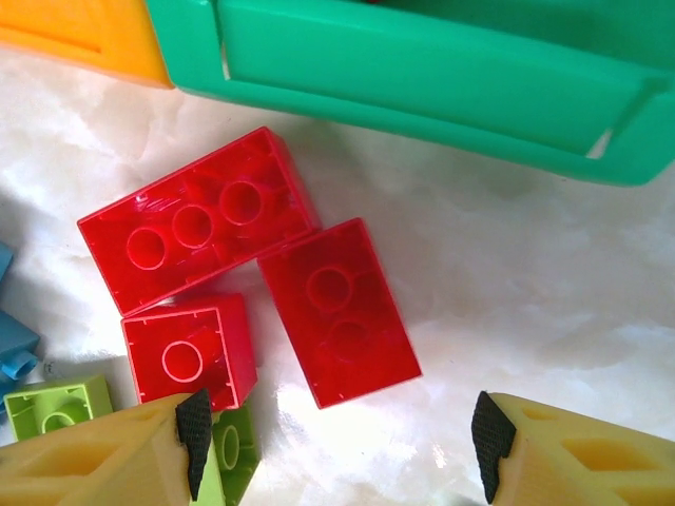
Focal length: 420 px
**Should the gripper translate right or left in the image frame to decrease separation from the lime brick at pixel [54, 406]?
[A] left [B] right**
[A]

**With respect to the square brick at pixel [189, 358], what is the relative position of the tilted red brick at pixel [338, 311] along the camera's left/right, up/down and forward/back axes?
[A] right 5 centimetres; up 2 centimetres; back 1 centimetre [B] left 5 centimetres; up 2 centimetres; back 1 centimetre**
[A]

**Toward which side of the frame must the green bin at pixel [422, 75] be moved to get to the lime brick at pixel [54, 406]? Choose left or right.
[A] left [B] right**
[A]

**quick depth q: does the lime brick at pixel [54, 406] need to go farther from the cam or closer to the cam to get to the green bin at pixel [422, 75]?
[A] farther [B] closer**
[B]

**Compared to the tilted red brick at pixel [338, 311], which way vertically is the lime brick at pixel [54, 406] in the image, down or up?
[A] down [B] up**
[A]

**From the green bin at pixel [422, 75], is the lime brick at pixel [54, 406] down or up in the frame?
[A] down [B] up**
[A]

